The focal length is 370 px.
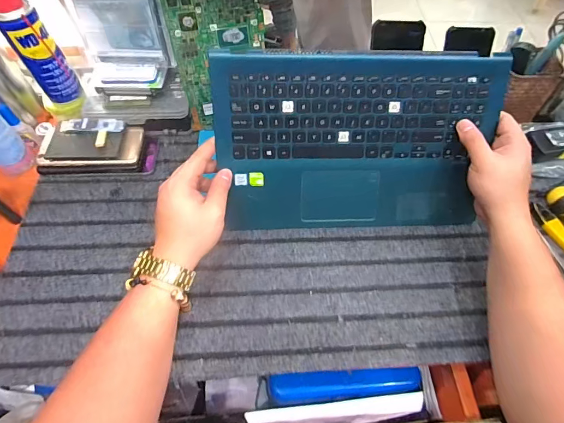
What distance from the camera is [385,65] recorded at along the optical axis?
1.388 ft

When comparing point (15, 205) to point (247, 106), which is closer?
point (247, 106)

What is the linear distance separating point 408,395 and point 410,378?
21mm

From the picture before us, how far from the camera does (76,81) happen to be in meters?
0.571

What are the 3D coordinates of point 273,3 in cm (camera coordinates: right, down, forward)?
(-3.6, -88.3, 151.4)

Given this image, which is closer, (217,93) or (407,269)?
(217,93)

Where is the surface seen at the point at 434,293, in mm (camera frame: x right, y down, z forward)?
(199, 106, 478)

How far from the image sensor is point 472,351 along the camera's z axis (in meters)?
0.445

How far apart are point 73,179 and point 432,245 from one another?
1.744 feet

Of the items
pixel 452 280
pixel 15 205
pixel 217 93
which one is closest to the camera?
pixel 217 93

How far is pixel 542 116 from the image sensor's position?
0.611 m

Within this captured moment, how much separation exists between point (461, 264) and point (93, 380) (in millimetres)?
448

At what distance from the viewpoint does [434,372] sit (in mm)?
504

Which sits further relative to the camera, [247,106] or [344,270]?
[344,270]

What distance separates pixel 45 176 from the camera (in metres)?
0.558

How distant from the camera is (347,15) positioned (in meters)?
1.057

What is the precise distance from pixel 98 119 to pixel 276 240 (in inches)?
12.86

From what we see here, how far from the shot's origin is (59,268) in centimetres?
49.4

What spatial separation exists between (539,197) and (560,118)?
21.2 centimetres

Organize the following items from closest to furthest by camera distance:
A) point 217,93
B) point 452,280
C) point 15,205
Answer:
1. point 217,93
2. point 452,280
3. point 15,205

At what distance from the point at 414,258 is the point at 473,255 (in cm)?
8.2

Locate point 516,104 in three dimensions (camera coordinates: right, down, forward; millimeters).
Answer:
(377, -172, 564)

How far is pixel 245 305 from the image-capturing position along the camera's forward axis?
471 mm
